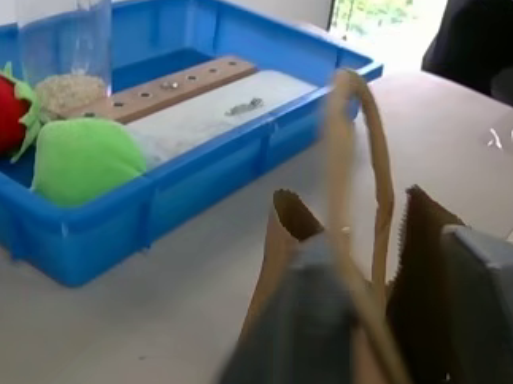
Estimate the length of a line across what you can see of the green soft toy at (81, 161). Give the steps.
Actual size ≈ 6.1 cm
Endpoints: (35, 161), (145, 161)
Size in pixels = 145 − 35 = 110 px
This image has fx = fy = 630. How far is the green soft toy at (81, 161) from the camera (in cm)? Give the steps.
Depth = focal length × actual size / size in pixels = 630 × 6.1 / 110 = 34.9 cm
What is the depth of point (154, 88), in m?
0.494
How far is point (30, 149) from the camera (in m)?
0.419
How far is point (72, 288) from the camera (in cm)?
34.9
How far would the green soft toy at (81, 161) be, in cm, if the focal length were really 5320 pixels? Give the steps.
Depth = focal length × actual size / size in pixels = 5320 × 6.1 / 110 = 295.0 cm
